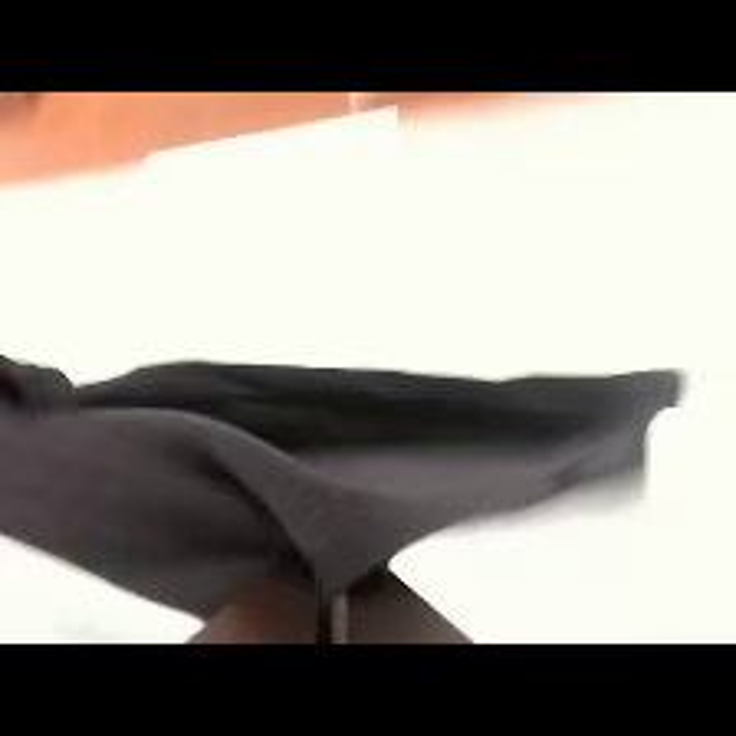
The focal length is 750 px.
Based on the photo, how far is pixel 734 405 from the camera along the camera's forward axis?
1.524 feet
